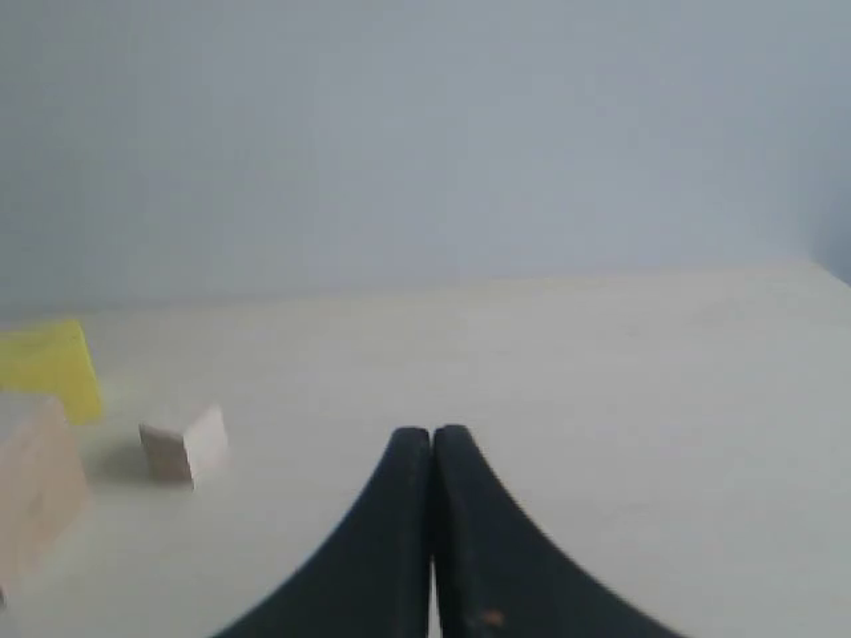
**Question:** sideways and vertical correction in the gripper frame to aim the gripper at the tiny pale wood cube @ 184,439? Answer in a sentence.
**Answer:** It's 157 millimetres left and 170 millimetres down.

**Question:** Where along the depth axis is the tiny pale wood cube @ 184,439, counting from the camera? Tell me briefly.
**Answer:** Looks like 437 millimetres.

